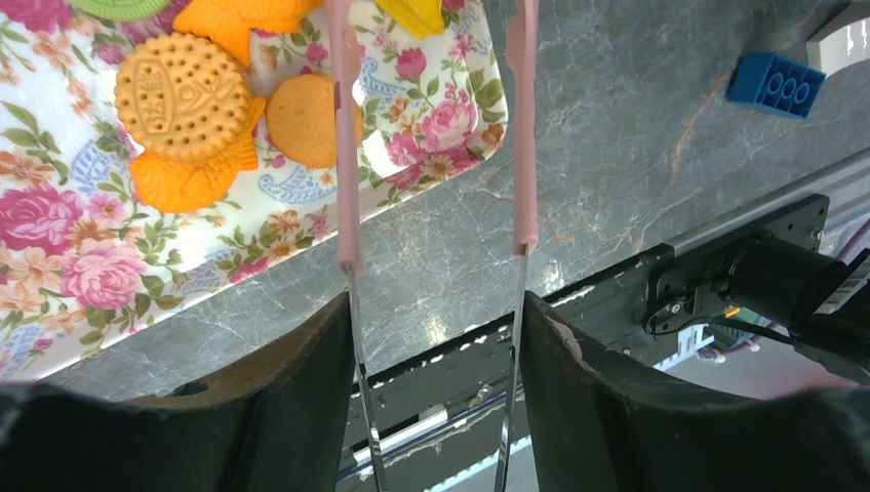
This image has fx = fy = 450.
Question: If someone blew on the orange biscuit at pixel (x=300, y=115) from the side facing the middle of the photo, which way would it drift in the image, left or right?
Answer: left

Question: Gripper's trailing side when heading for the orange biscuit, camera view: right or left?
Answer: right

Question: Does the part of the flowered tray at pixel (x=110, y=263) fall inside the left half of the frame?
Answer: yes

